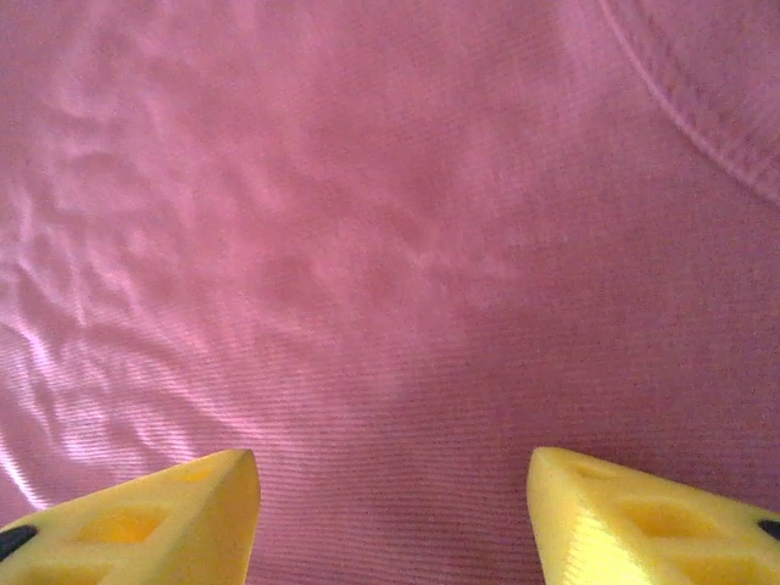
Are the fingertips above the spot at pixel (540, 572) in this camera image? yes
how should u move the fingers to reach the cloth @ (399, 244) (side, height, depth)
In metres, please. 0.002 metres to the right, 0.032 metres up and 0.040 metres forward
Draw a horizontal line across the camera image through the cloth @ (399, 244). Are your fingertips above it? no
